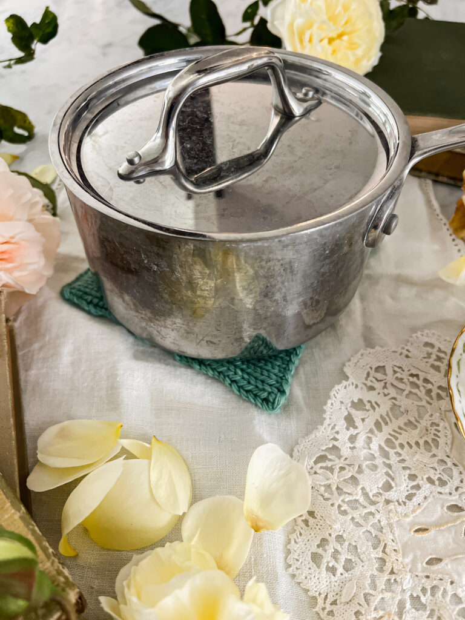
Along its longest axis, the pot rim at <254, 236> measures 16.7cm.
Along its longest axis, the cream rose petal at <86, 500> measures 4.8cm.
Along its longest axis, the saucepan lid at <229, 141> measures 17.9cm.
